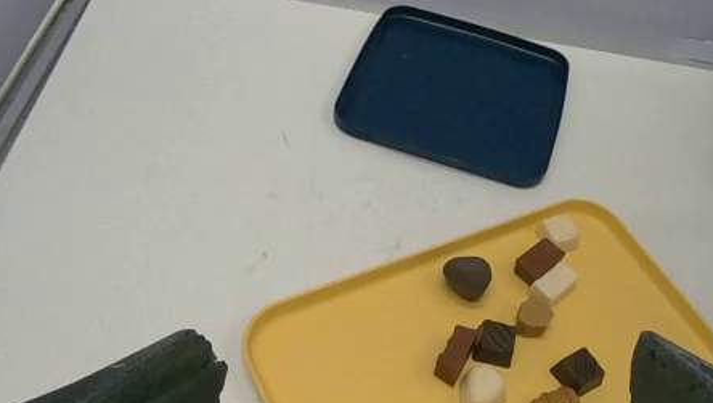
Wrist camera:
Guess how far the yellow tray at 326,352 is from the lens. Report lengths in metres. 0.448 m
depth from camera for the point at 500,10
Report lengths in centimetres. 71.8 cm
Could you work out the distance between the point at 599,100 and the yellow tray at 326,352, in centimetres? 37.3 cm
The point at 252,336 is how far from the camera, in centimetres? 44.9 cm
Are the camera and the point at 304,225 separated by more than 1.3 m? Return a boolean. false
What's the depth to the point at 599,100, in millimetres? 646 mm
